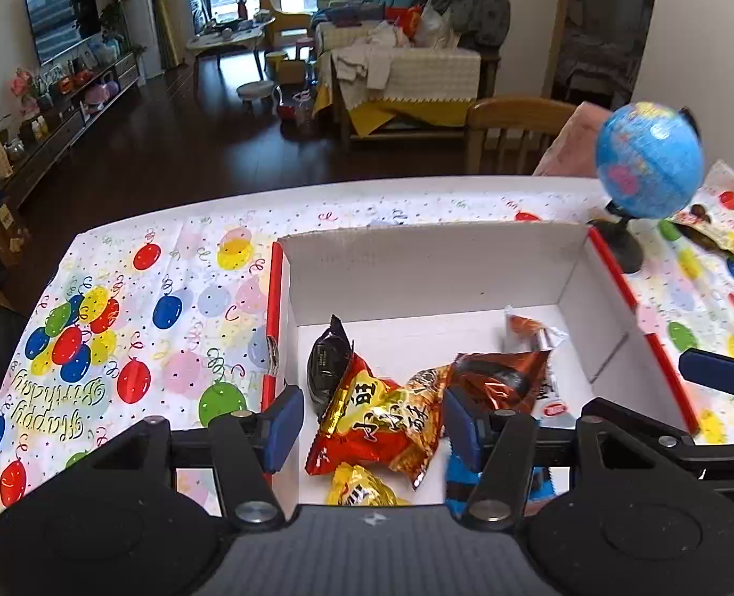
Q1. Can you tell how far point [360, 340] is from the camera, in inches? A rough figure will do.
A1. 14 in

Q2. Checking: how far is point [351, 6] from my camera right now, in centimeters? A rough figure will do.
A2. 223 cm

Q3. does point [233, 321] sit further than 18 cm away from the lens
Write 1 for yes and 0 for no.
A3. 1

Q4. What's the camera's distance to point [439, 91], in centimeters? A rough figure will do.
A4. 173 cm

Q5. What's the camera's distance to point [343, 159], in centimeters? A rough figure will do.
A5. 202 cm

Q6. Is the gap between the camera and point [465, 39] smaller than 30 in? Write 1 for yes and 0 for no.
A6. 0

